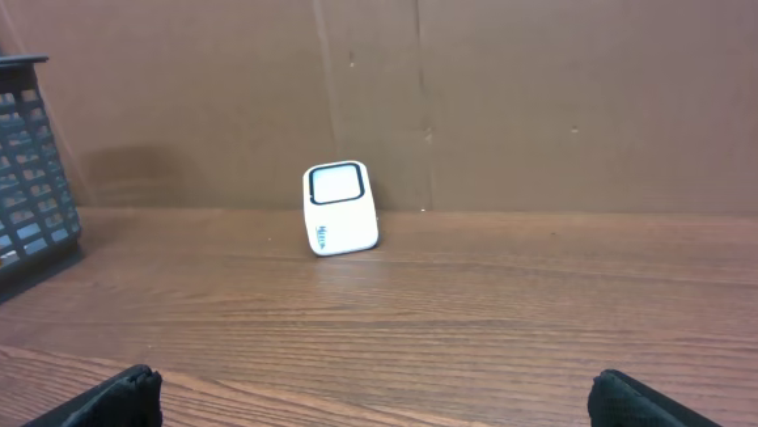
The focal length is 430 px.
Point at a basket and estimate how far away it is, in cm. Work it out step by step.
Position in the image: (26, 223)
Edges: (26, 56), (26, 265)
Span in pixels = 265 - 56 = 209 px
Actual span ≈ 26.4 cm
Distance = focal length * actual span / span in pixels = 430 * 26.4 / 209 = 54.3 cm
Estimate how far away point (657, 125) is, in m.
0.51
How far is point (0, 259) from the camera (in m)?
0.53
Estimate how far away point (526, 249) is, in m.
0.51
